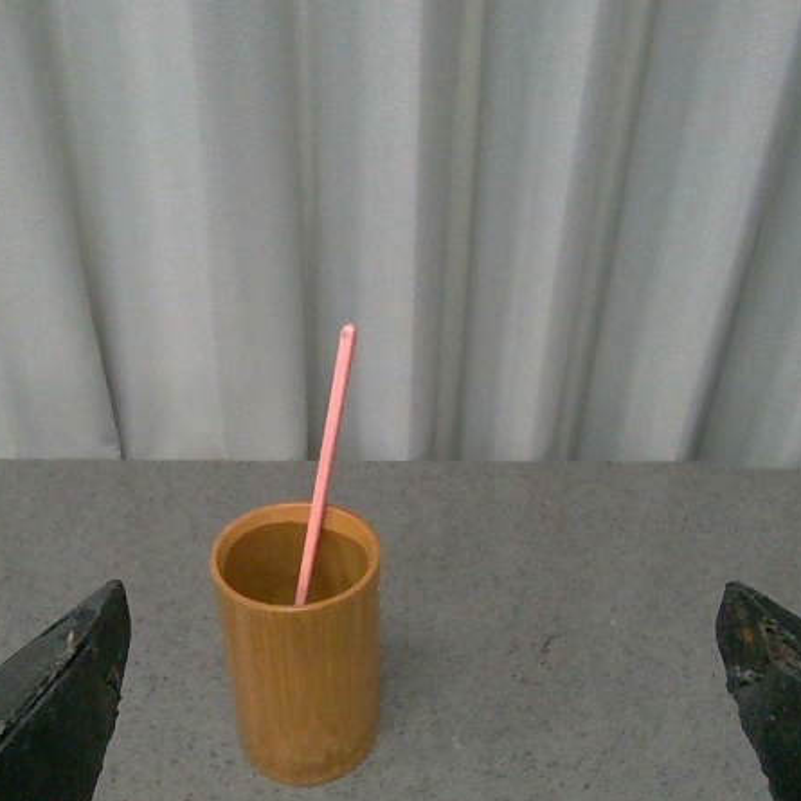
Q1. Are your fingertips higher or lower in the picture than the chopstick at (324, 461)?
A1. lower

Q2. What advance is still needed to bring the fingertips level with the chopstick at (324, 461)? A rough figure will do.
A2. 238mm

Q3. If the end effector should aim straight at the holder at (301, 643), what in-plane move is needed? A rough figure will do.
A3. 31mm left; 172mm down

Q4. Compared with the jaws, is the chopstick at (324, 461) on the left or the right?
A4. left

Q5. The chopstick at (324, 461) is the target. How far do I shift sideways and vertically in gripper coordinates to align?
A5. 22mm left; 125mm down

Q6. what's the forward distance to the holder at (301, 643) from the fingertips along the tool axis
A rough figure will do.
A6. 159mm

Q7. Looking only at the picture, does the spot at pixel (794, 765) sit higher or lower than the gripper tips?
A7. lower

